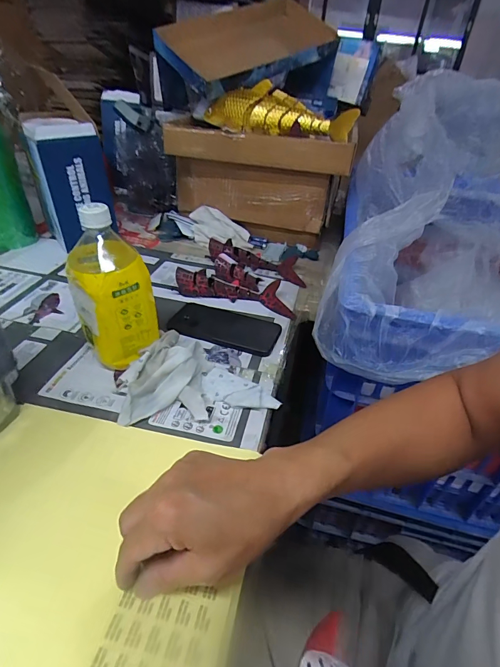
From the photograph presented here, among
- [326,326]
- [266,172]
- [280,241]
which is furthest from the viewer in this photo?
[280,241]

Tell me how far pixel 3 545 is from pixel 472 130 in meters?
1.27

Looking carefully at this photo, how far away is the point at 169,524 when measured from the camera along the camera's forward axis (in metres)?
0.25

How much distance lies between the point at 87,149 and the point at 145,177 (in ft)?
0.82

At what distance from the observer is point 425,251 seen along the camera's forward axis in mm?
1160

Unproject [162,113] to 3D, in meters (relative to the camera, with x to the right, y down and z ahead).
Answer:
(-0.227, -0.571, 0.960)

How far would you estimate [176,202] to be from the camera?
0.89 metres

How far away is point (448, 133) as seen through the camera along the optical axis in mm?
965

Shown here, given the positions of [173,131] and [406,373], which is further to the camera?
[173,131]

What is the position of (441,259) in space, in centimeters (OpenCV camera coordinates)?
(57.8, -22.4, 111.5)

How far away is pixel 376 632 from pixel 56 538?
1.105 feet

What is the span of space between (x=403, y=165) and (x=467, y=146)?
31.9cm

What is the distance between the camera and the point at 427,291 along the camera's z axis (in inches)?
41.98

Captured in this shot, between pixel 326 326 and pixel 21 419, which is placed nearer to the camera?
pixel 21 419

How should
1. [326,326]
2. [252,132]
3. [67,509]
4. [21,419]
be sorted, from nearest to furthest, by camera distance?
[67,509] → [21,419] → [326,326] → [252,132]

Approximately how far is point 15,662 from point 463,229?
1222 millimetres

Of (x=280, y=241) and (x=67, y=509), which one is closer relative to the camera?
(x=67, y=509)

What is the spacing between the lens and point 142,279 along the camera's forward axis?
0.43m

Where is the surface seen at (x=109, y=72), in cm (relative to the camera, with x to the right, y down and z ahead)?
(-33.2, -61.9, 87.7)

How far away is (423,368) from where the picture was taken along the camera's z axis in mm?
460

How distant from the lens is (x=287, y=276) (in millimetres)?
724

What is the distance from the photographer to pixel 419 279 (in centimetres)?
106.1

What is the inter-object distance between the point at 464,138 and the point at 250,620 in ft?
3.85
